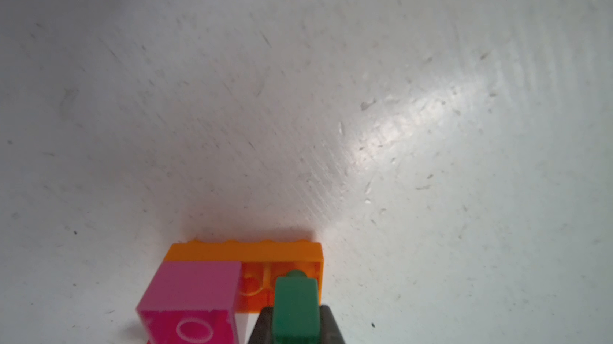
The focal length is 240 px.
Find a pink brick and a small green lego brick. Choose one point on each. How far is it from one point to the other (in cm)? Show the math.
Pink brick: pixel (189, 302), depth ≈ 8.1 cm
Small green lego brick: pixel (296, 302), depth ≈ 8.1 cm
Difference across the image ≈ 3.6 cm
Depth difference = 8.1 − 8.1 = 0.0 cm
Straight-line distance = √(difference across the image² + depth difference²) = √(3.6² + 0.0²) = 3.6 cm
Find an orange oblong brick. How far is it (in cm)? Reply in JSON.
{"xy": [267, 258], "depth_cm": 9.8}
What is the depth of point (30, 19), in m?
0.071
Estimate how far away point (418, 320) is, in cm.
13.5
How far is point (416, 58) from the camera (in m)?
0.075
